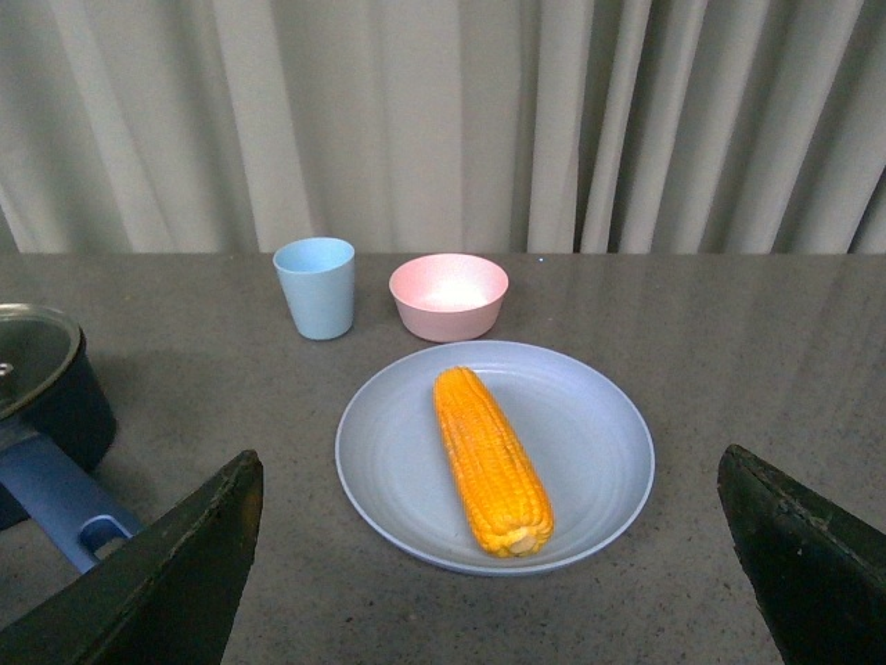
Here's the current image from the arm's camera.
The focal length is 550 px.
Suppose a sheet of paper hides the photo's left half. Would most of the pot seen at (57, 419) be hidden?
Yes
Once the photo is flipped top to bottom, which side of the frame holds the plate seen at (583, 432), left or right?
Right
